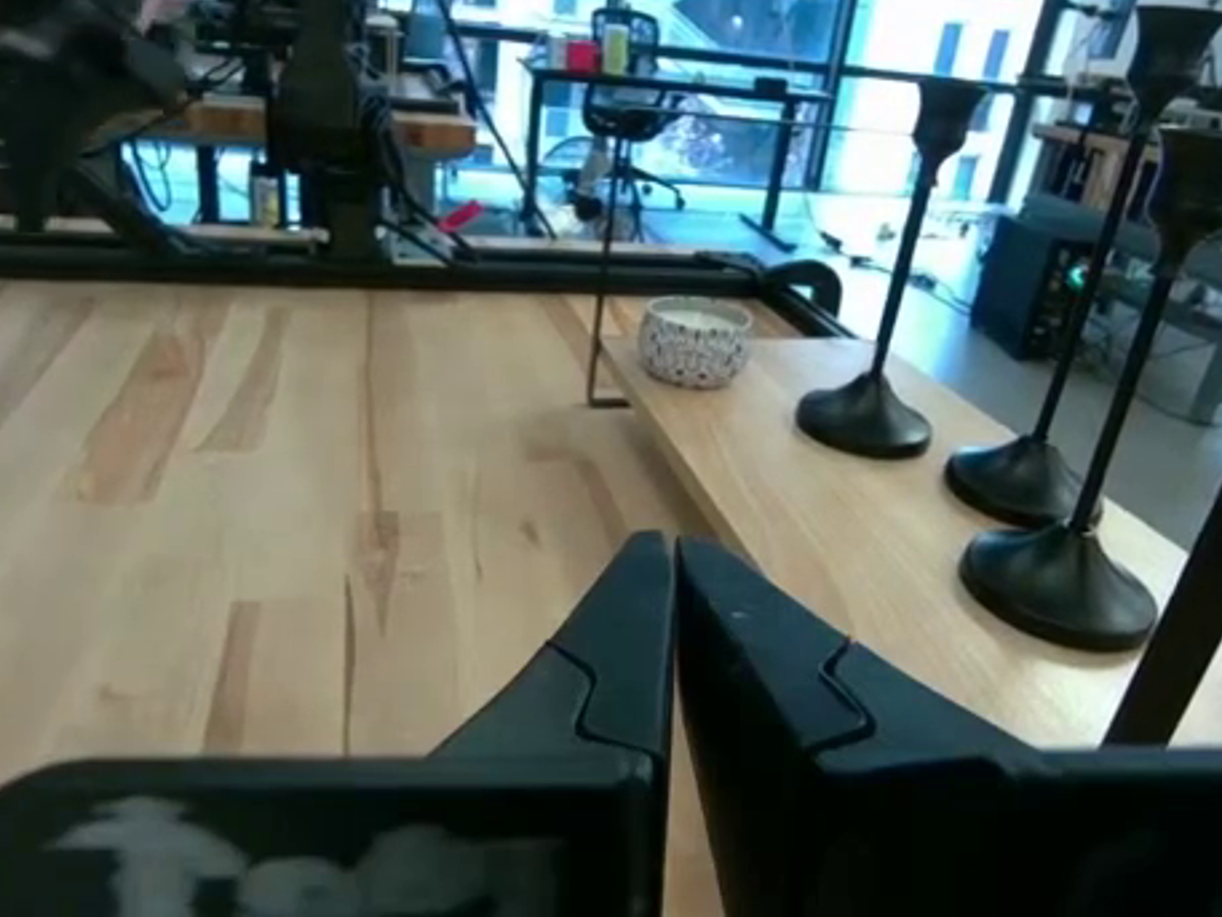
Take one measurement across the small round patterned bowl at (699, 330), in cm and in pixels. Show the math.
Actual size ≈ 5.9 cm
Edge pixels: (640, 334), (748, 350)
Size in pixels = √((748 - 640)² + (350 - 334)²) = 109 px
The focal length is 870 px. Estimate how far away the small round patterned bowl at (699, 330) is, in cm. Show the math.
Distance from the camera = focal length × actual size / size in pixels = 870 × 5.9 / 109 = 47.1 cm
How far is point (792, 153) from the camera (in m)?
4.176
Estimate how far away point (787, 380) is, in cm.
49.9
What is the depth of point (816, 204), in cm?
428.9
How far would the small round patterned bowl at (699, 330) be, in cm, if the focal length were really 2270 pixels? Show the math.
Distance from the camera = focal length × actual size / size in pixels = 2270 × 5.9 / 109 = 122.9 cm
